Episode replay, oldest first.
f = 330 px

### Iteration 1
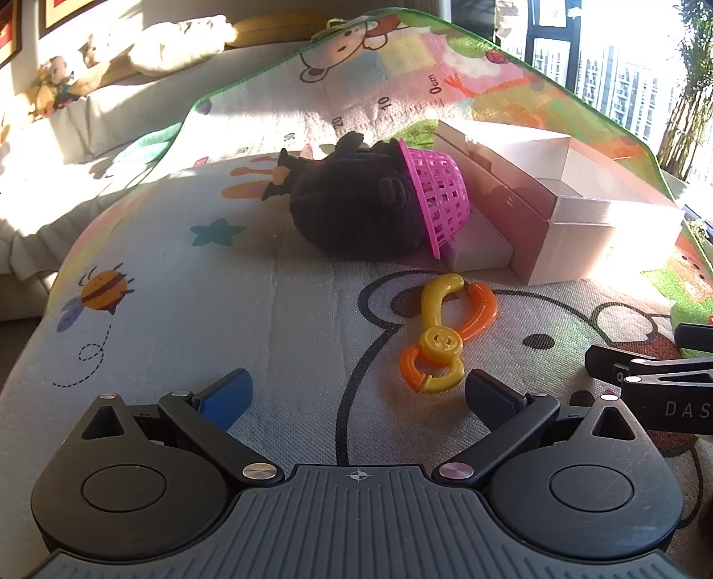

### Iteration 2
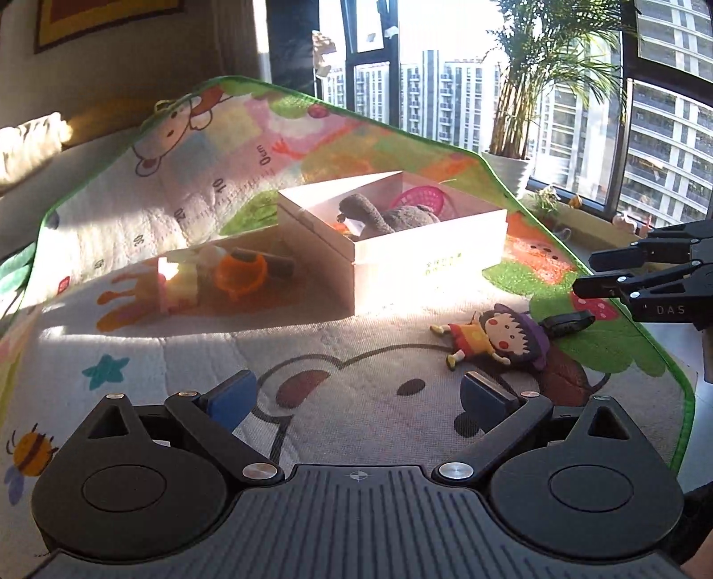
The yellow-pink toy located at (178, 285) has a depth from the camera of 11.4 in.
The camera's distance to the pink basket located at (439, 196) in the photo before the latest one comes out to 7.0 in.
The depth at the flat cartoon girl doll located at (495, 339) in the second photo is 10.0 in.
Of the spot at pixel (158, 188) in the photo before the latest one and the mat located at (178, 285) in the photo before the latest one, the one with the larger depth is the spot at pixel (158, 188) in the photo before the latest one.
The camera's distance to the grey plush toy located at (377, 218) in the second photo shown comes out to 10.6 in.
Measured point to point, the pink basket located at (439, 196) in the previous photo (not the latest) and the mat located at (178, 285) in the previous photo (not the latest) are 6.8 in apart.
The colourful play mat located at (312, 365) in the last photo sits 9.6 in from the camera.
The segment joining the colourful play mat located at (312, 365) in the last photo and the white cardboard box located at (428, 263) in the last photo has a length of 5.6 in.
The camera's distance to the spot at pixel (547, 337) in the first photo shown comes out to 7.0 in.
